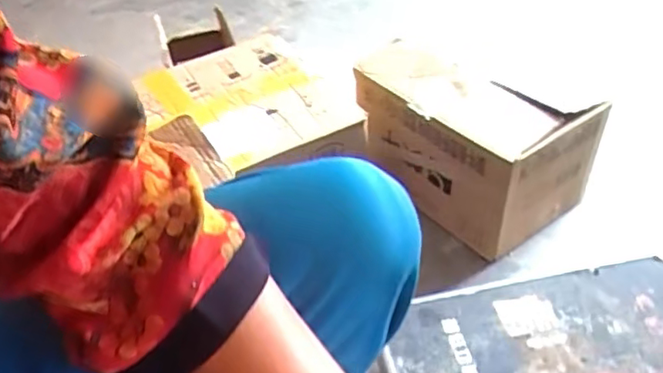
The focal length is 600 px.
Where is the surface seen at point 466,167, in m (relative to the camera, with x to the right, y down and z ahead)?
(0.184, -0.026, 0.821)

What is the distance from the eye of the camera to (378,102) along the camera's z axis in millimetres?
936

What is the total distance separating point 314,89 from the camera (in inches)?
34.81

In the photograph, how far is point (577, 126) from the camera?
81.2 cm

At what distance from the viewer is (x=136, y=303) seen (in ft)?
0.912

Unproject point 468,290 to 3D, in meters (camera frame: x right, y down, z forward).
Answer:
(0.173, 0.132, 0.763)

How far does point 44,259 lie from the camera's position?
263 millimetres

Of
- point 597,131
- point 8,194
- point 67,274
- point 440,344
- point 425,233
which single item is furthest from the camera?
point 425,233

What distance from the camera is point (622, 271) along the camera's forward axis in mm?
764

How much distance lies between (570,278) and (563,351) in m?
0.110

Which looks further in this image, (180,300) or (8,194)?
(180,300)

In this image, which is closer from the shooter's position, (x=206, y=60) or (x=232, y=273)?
(x=232, y=273)

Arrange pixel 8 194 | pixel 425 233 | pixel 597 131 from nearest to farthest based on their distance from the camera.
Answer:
pixel 8 194 → pixel 597 131 → pixel 425 233

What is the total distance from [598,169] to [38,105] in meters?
0.843

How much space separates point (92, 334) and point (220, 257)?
2.65 inches

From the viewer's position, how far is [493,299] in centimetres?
75.0

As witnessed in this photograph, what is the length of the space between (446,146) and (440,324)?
24.4 cm

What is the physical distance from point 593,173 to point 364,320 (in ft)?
2.250

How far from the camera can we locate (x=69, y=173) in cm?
27.2

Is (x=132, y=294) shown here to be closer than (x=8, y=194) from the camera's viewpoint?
No

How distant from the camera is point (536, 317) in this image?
722 millimetres

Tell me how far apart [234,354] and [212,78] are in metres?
0.741

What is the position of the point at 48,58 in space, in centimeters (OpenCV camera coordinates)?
(-13.3, -6.0, 28.4)
